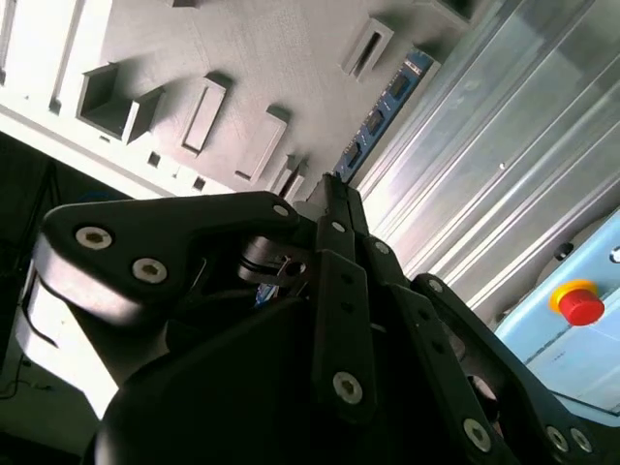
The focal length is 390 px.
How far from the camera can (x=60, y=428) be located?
5.875ft

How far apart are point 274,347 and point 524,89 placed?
280 millimetres

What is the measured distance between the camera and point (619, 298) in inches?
12.66

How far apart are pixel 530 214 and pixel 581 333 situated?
0.404 ft

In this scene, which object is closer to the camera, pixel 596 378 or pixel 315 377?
pixel 315 377

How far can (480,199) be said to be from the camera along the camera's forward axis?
12.41 inches

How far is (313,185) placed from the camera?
308 millimetres

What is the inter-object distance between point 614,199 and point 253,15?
1.036 ft

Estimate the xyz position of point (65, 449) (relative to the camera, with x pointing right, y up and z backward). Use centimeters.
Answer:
(-120.0, -108.3, -186.9)

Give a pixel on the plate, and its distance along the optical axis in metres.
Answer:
[253, 58], 0.259 metres

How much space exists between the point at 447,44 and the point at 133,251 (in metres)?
0.251

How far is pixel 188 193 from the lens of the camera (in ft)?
1.061

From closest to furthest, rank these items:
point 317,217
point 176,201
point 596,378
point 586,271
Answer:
point 176,201, point 317,217, point 586,271, point 596,378

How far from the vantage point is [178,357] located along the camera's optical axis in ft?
0.217

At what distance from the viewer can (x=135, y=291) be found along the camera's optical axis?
6.9cm

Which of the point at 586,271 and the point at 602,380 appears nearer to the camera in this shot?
the point at 586,271

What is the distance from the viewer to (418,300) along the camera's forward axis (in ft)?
0.339

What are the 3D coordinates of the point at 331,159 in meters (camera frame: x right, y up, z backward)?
(0.018, 0.054, -0.296)
